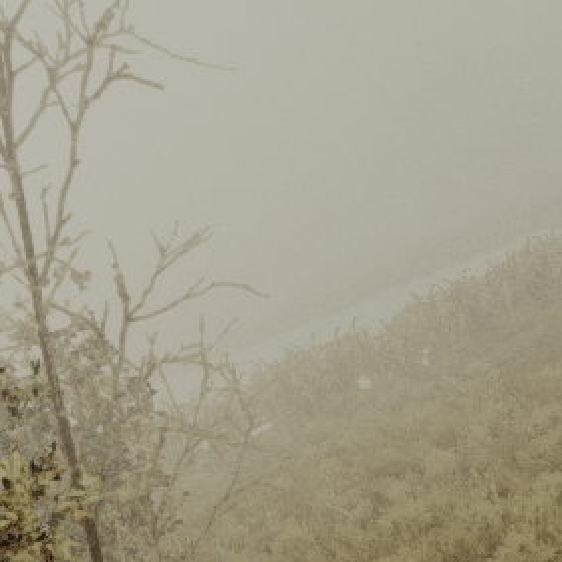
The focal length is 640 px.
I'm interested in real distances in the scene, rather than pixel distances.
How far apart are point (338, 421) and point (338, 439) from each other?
1899mm

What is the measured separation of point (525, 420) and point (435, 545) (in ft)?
9.57

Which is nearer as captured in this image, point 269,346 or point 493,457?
point 493,457

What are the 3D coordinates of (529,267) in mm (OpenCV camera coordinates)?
(6075, -142, 18096)

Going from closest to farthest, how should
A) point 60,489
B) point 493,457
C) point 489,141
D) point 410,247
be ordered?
point 60,489 < point 493,457 < point 410,247 < point 489,141

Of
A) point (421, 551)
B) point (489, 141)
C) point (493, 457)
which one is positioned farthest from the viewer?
point (489, 141)

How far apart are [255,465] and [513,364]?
19.4 feet

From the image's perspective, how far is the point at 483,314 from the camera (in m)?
18.0

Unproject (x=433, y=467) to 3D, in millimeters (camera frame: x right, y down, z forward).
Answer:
(2171, 2835, 9762)

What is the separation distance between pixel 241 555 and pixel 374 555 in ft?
6.21

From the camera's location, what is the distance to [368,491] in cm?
1042

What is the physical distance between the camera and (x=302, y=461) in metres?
13.1

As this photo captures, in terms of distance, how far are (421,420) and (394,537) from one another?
493 cm

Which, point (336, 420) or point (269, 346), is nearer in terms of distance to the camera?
point (336, 420)

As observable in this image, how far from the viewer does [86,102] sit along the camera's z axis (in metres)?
4.64

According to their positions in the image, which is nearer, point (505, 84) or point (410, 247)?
point (410, 247)

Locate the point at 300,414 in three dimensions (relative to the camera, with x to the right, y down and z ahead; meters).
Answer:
(0.42, 3.57, 16.70)

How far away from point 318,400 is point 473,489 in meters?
7.54
